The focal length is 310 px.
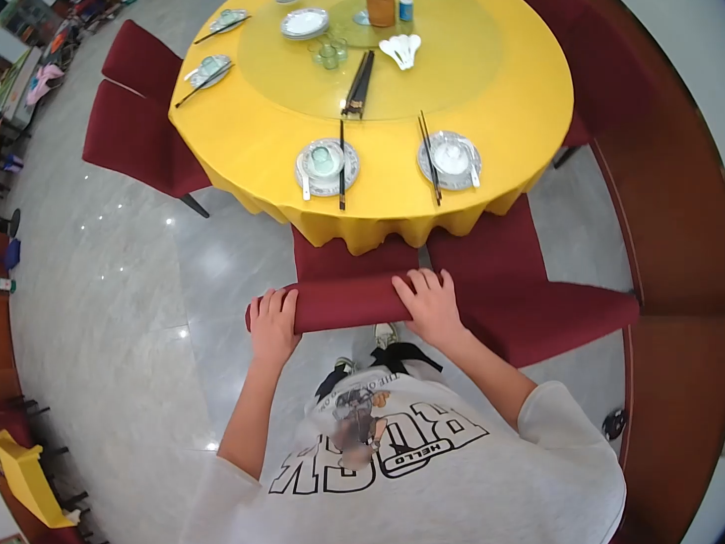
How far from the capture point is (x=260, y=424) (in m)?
0.425

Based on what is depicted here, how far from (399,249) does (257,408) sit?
2.423ft

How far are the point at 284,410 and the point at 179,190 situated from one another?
1196 millimetres

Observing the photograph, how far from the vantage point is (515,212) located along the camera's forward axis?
1019 mm

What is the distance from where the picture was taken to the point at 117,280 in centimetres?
166.8

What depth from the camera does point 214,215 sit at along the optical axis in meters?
1.642

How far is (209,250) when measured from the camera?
5.338 ft

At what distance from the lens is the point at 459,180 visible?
0.743m

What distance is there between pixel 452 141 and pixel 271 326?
0.636m

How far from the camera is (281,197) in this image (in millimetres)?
791

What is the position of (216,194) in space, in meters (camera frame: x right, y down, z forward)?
(-0.860, -0.456, 1.623)

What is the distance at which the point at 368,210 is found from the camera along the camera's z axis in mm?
767

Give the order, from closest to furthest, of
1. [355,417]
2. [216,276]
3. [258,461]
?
1. [355,417]
2. [258,461]
3. [216,276]

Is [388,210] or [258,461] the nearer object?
[258,461]

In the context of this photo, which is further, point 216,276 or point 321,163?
point 216,276

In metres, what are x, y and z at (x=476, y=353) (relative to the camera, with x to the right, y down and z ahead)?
(0.185, 0.131, 0.460)

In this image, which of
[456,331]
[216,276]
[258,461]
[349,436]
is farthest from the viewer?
[216,276]

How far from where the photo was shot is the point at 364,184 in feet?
2.533

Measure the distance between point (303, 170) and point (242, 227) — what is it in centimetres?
100.2

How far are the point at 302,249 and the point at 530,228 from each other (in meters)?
0.854

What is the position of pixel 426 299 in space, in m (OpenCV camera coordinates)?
(0.110, 0.048, 0.515)

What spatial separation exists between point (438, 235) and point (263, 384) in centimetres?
75.9
